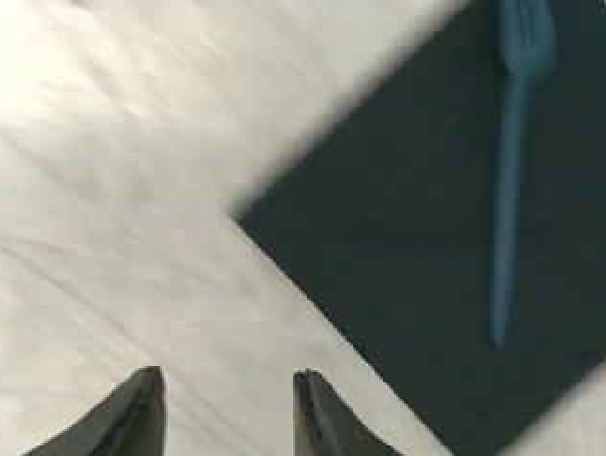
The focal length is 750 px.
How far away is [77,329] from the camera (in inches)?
12.82

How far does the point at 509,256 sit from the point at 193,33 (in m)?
0.184

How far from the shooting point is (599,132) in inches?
15.05

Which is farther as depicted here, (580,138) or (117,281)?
(580,138)

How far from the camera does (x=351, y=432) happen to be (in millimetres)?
108

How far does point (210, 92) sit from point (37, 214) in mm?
91

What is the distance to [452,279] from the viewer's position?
1.215 feet

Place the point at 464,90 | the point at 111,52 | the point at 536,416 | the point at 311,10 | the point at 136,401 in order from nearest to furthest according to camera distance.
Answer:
the point at 136,401 → the point at 111,52 → the point at 311,10 → the point at 464,90 → the point at 536,416

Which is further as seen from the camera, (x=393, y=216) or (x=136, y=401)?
(x=393, y=216)

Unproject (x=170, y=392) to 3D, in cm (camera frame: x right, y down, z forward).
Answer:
(-6.2, 7.6, 34.1)

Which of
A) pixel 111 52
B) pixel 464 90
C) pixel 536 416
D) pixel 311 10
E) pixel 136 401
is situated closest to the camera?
pixel 136 401

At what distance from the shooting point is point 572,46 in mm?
371

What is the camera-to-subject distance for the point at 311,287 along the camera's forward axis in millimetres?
351

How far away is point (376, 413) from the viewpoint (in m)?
0.372

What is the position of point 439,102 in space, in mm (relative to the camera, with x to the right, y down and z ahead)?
(62, -57, 357)

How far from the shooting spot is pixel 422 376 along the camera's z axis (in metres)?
0.373

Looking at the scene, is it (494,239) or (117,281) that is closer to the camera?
(117,281)

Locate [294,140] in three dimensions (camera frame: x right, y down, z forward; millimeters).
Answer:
(-4, -39, 342)

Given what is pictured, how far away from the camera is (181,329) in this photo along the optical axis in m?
0.339

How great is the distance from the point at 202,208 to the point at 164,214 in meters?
0.017

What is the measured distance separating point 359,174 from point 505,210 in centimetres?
7.6

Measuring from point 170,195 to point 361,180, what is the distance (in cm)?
8.8

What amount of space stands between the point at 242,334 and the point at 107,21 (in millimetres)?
148
